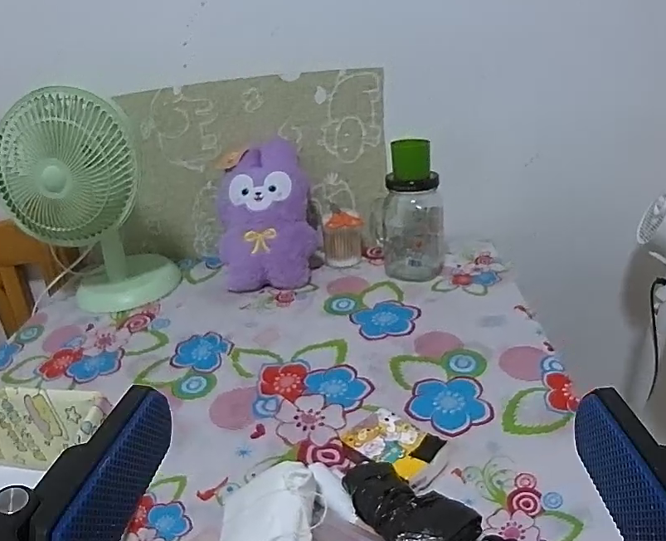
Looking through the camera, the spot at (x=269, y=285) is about 724 millimetres away.
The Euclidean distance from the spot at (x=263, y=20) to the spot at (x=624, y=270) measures 769 millimetres.
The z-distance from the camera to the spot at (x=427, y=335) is 573 millimetres.
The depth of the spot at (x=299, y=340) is 592 millimetres.
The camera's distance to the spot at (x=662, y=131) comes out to 737 millimetres.
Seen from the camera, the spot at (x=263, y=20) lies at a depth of 702 millimetres.
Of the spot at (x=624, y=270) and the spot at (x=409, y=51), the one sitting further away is the spot at (x=624, y=270).
